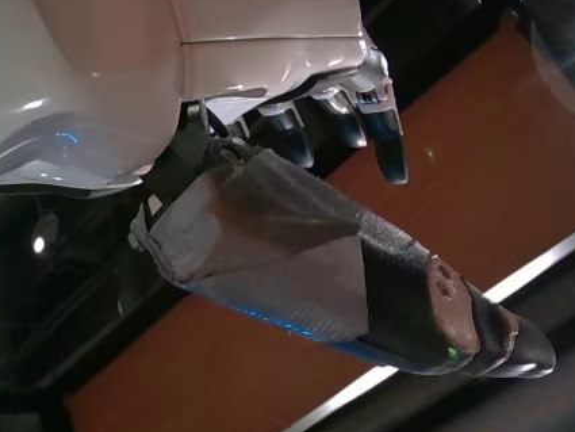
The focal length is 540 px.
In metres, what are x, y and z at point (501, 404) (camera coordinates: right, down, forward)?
(1.071, 0.943, 2.622)

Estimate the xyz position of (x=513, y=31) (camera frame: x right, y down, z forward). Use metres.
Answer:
(0.278, -0.226, 0.657)

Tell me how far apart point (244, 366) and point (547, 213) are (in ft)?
1.42

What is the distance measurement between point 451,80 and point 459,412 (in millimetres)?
2459

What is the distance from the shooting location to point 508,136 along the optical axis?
61.9 cm

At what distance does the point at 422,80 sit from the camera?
70.5cm

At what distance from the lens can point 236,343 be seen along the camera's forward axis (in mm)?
757

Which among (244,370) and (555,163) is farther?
(244,370)

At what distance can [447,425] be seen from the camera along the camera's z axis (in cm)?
274.3

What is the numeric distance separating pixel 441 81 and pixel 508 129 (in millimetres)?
119

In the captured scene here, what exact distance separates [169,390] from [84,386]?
0.697 ft

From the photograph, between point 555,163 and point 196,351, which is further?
point 196,351

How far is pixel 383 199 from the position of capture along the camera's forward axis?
0.69 m

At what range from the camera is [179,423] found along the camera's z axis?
2.536 feet

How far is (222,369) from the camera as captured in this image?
29.77 inches

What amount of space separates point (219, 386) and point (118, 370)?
0.23 m

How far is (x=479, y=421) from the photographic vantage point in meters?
2.65

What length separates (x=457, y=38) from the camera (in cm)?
68.3

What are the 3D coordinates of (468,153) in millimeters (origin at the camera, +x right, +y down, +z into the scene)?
(217, -74, 639)

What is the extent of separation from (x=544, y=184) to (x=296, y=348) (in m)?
0.36
